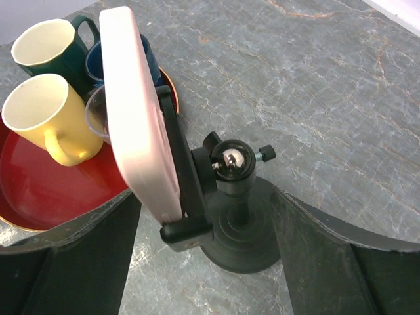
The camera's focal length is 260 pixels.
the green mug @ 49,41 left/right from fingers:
left 20.7 centimetres
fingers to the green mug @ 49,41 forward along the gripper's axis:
25.7 centimetres
